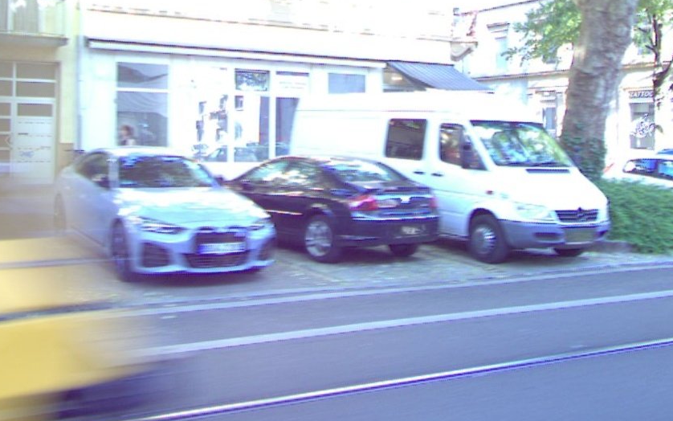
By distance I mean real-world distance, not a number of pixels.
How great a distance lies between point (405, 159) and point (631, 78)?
91.7 feet

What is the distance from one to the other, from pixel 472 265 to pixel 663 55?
95.3 ft

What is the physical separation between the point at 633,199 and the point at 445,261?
14.8 feet

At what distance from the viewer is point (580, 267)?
11303 mm

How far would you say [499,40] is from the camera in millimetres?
44466

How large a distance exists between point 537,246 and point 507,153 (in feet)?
5.39

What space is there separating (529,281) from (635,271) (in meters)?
1.65

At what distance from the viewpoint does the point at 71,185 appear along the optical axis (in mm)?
2156

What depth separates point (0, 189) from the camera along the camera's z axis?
6.79 feet

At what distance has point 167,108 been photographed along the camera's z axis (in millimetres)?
2417

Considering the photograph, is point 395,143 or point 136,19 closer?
point 136,19

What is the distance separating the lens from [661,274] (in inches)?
417

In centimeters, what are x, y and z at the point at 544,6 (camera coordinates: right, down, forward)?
(876, -841, 3466)

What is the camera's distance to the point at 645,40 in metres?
33.6

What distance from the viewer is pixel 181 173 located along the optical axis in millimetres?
2451

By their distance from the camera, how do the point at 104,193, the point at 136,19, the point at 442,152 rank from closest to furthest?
the point at 104,193
the point at 136,19
the point at 442,152

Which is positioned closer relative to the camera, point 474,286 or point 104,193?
point 104,193

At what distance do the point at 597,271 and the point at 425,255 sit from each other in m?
2.33

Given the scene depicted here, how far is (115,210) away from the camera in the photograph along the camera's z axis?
2.28 m

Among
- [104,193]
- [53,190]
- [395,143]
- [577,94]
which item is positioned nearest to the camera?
[53,190]

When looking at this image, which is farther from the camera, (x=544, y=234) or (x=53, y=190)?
(x=544, y=234)

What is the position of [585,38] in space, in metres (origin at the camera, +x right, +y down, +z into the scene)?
(4.44, -3.03, 14.92)

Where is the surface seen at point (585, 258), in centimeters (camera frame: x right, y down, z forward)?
(358, 63, 1233)
